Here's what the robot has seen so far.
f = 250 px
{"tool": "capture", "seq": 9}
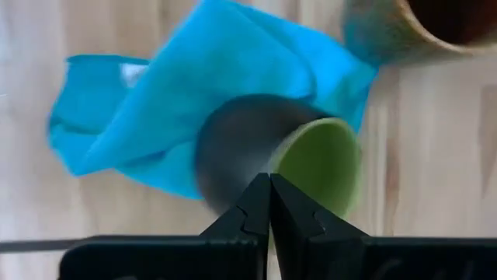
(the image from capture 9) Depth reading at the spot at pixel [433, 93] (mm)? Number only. 245
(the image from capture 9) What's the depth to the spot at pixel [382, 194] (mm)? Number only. 257
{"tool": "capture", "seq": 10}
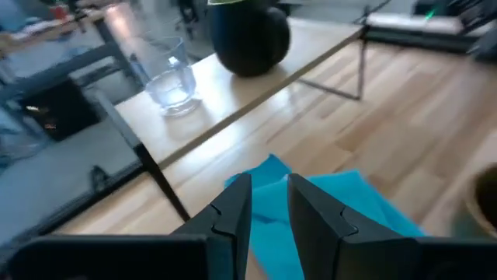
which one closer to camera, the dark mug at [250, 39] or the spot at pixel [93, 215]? dark mug at [250, 39]
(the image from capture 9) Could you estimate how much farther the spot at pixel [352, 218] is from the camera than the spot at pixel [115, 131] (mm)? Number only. 44
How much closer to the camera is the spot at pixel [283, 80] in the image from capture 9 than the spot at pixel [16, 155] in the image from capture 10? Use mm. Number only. 2003
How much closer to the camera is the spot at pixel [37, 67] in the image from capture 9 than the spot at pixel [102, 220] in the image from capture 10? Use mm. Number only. 237
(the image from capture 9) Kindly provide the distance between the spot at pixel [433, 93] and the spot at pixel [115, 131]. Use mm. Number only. 301
